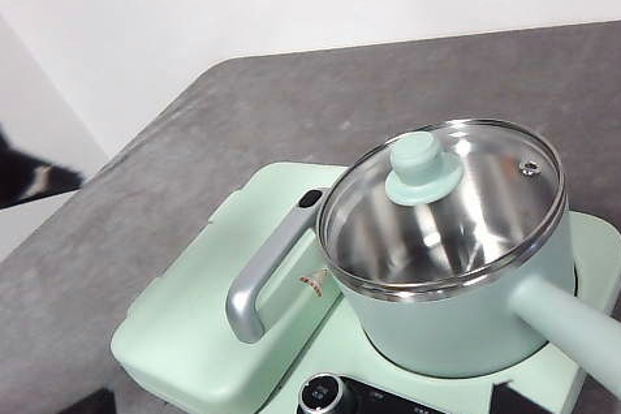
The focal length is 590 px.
### To move the view from the lid over to the chrome handle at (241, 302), should the camera pan right or left?
left

### Which vertical line of a 3x3 composition grid lies closer to the lid: left or right?
right

### Someone who gets it right says the chrome handle is on which side of the gripper in the camera view, left or right?
left

